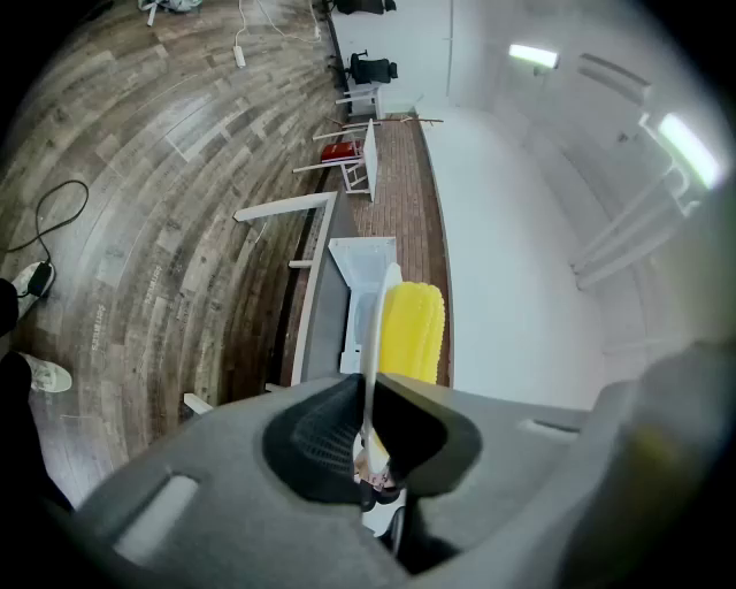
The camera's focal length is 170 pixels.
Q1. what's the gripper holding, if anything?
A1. a white plate-like object with a yellow corn-shaped item on it

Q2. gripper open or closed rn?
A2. The jaws are closed in on a thin, pale object between them.

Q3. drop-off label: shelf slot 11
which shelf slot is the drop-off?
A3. The drop-off is shelf slot 11.

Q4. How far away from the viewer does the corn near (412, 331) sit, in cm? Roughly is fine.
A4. about 13 centimeters

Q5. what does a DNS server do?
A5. It translates domain names into IP addresses.

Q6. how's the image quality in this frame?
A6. The room is well lit, but the image is a bit soft, with strong fisheye distortion and dark corners.

